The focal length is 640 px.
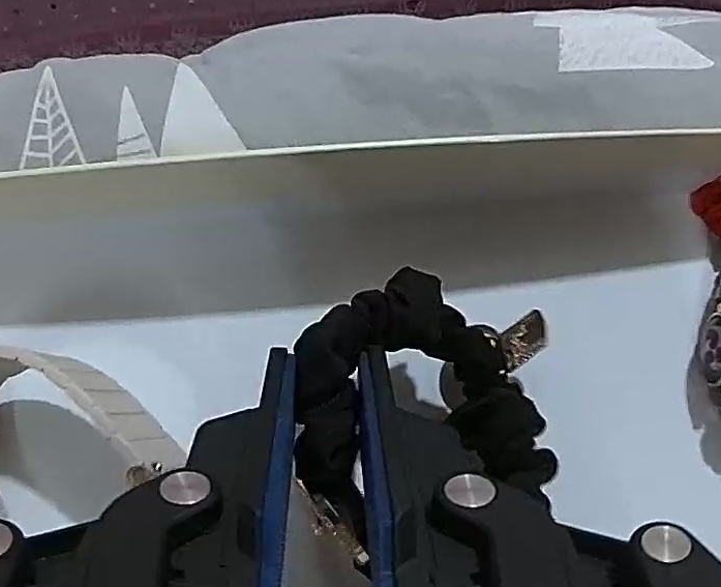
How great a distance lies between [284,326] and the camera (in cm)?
15.2

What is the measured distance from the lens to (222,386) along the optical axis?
14.6 cm

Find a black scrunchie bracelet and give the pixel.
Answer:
[428,348]

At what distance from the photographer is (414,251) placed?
16.0 centimetres

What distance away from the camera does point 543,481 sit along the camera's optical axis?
126 mm

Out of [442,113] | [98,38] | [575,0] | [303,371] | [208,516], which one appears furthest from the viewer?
[575,0]

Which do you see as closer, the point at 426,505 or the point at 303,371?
the point at 426,505

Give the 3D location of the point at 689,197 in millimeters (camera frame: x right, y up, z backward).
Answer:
(99, 26, -172)

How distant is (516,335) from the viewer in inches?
5.39

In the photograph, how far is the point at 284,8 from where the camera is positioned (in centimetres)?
76.2

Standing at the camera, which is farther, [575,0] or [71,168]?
[575,0]

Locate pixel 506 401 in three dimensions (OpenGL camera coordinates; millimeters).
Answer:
(31, -23, -131)

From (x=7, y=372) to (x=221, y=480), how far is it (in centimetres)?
6.5

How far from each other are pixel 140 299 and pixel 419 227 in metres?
0.072

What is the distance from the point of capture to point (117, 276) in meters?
0.144

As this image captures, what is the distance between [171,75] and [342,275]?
0.077m

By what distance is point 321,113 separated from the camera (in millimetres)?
174

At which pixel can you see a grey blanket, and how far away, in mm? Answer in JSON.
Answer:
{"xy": [428, 79], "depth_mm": 183}

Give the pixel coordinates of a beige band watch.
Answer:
[36,432]
